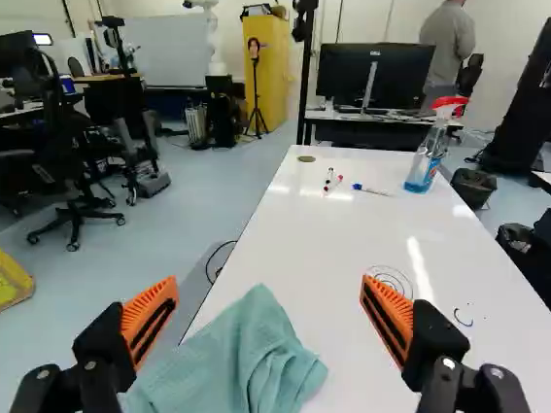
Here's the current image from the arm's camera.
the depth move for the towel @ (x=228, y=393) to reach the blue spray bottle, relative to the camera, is farther
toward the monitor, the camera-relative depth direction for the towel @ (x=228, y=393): farther
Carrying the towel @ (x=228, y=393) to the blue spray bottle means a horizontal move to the right in the frame.
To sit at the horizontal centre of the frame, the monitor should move left.
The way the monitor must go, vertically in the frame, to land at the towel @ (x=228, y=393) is down.
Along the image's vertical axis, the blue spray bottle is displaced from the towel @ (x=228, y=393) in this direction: up.
